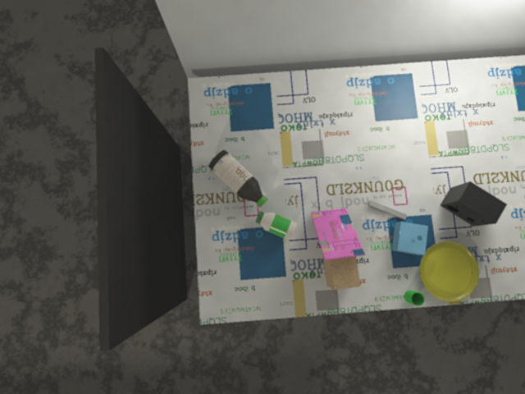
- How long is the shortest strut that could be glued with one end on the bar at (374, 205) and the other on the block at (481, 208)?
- approx. 93 mm
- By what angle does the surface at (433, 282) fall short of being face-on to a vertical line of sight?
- approx. 2 degrees
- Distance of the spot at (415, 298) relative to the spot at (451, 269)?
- approx. 118 mm
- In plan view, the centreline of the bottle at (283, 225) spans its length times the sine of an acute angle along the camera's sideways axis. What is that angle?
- approx. 70 degrees
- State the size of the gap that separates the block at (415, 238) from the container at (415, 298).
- approx. 90 mm
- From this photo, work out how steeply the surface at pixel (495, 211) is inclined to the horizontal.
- approx. 0 degrees
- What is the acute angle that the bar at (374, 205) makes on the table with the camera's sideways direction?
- approx. 22 degrees
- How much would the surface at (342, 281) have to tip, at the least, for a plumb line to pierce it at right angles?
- approx. 0 degrees
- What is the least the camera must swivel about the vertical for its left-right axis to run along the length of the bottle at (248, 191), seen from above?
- approx. 44 degrees
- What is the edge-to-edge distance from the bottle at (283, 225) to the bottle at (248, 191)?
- approx. 8 mm
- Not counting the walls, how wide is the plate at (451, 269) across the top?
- approx. 145 mm
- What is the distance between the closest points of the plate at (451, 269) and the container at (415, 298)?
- approx. 25 mm
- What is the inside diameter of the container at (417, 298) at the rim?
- approx. 30 mm
